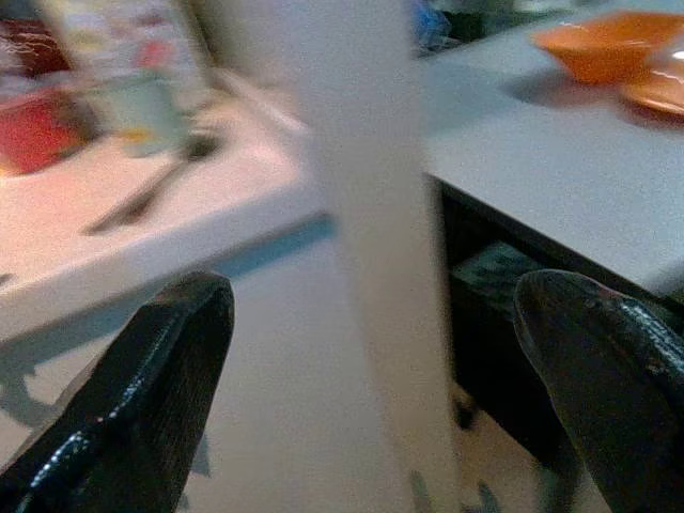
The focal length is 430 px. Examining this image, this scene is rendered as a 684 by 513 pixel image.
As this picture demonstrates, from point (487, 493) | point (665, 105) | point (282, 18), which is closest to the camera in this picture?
point (282, 18)

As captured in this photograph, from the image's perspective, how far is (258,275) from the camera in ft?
1.230

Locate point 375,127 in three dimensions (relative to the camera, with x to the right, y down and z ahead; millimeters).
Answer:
(28, -100, 349)

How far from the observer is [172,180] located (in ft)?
1.331

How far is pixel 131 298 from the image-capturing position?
338 millimetres

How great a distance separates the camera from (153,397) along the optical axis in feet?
0.201

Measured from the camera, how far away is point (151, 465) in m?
0.062

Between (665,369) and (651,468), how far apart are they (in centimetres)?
1.5

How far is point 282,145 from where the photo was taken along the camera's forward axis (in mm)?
338

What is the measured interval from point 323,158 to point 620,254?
0.233 m

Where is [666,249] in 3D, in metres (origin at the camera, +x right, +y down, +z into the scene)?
(0.234, -0.001, 0.307)

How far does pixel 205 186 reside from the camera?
0.369 meters

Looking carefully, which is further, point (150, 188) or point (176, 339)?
point (150, 188)

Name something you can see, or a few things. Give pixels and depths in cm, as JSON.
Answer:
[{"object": "white pillar", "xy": [363, 214], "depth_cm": 38.4}]

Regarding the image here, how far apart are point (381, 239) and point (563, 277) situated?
316 millimetres

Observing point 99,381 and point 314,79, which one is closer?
point 99,381

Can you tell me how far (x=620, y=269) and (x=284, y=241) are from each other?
10.02 inches

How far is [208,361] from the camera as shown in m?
0.084
